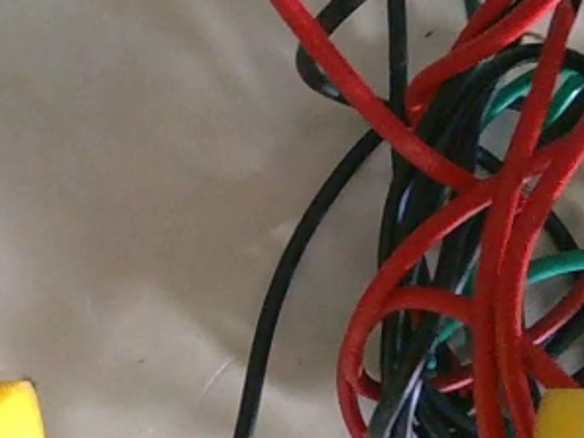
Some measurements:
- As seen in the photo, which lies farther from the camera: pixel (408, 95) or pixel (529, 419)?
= pixel (408, 95)
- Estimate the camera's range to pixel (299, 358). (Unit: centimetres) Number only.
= 14.1
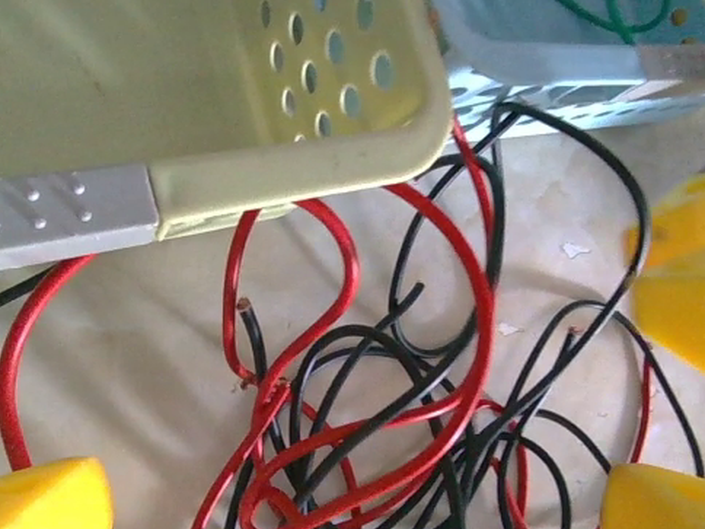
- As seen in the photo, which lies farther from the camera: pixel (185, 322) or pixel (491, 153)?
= pixel (491, 153)
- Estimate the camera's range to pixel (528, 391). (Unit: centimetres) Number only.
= 22.3
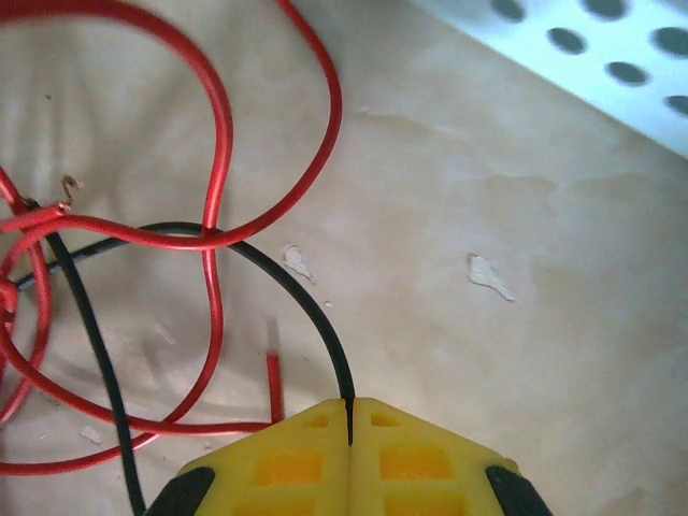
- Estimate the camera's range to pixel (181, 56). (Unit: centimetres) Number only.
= 11.9
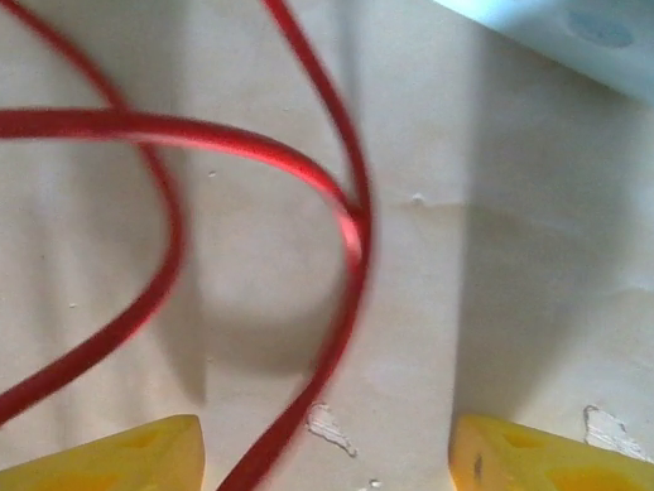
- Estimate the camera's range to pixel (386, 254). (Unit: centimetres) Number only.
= 9.0
